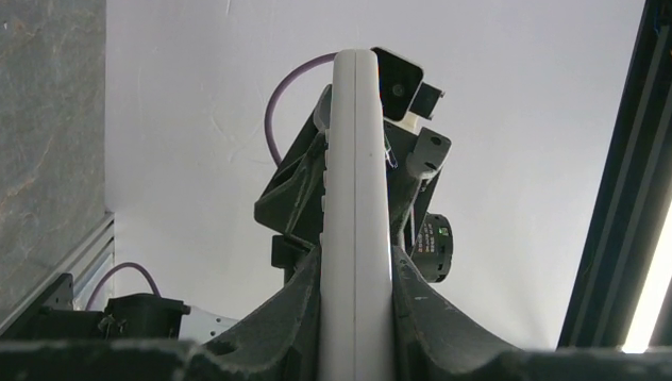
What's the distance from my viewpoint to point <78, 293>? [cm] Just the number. 64.2
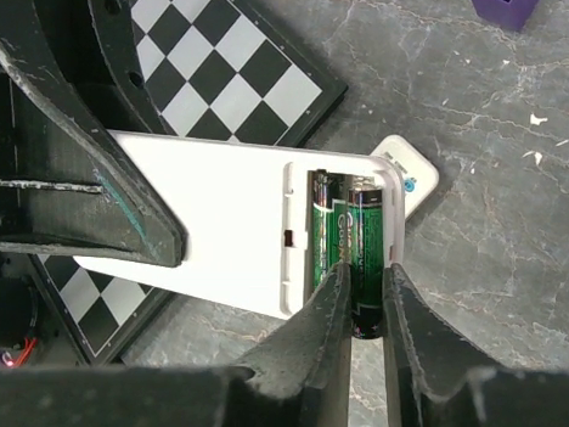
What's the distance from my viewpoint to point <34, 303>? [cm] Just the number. 51.0
